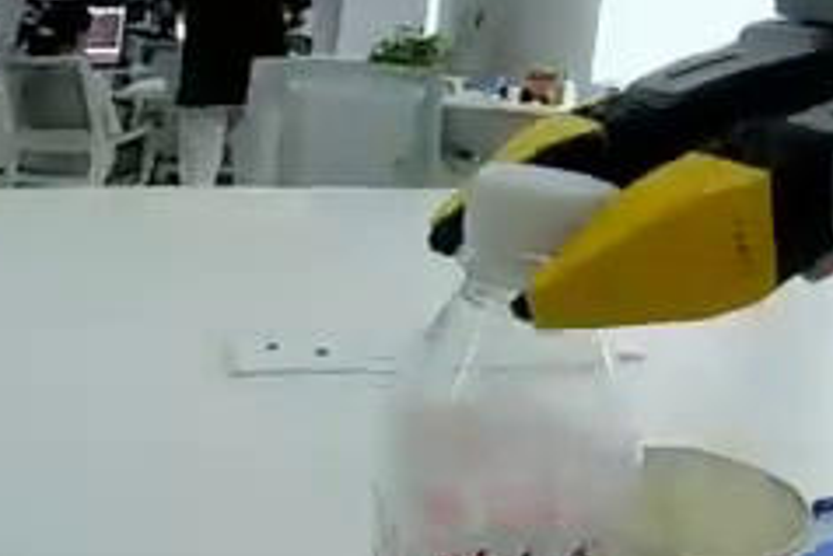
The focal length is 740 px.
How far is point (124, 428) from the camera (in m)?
0.353
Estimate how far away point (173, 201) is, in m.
0.844
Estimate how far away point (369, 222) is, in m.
0.825
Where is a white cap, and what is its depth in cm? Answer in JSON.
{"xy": [523, 215], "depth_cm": 13.4}
